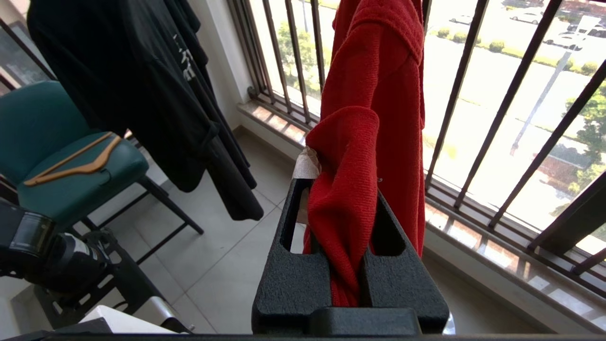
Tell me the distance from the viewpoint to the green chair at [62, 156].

117.2 centimeters

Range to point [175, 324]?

48.2 centimeters

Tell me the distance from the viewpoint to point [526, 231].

100.7 centimeters

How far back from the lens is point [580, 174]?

79.0 centimeters

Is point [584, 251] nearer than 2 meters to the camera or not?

yep

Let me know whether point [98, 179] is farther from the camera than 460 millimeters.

yep

